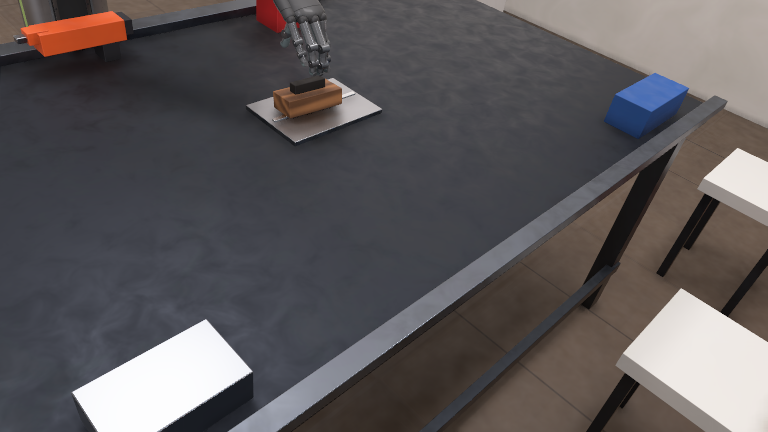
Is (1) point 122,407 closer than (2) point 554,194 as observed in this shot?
Yes

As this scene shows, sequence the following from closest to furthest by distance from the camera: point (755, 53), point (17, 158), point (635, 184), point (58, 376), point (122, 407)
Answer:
point (122, 407)
point (58, 376)
point (17, 158)
point (635, 184)
point (755, 53)

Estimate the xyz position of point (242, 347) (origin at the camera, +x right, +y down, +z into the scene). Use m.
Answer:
(-0.202, 0.188, 0.840)

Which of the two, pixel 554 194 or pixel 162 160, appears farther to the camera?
pixel 554 194

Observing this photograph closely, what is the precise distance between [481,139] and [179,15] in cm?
90.3

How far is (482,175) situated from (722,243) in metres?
1.823

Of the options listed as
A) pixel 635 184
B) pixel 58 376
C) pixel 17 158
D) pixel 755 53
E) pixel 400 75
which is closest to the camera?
pixel 58 376

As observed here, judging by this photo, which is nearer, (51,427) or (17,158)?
(51,427)

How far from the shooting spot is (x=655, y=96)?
147.9 centimetres

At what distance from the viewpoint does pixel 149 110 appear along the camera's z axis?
4.183ft

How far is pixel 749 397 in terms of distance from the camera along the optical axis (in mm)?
1333

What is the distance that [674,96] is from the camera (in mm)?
1494

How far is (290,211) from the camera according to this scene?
108.0cm

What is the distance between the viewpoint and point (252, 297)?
2.994 ft

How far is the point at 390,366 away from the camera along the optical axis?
1836 mm

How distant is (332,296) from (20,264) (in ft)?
1.578

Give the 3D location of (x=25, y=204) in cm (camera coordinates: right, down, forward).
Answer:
(-61.3, -2.0, 100.4)

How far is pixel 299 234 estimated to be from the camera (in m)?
1.036

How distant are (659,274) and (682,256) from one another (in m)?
0.199

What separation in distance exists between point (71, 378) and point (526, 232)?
30.11 inches

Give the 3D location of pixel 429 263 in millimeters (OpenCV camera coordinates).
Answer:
(79, 83, 1023)

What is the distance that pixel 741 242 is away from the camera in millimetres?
2575

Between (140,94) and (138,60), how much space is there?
16.8 cm
